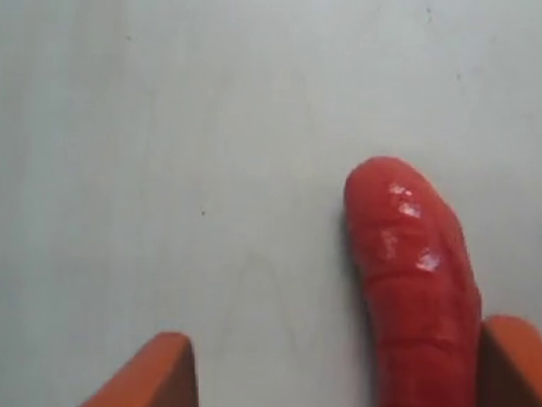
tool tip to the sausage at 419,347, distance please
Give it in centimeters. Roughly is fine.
Estimated at 5 cm.

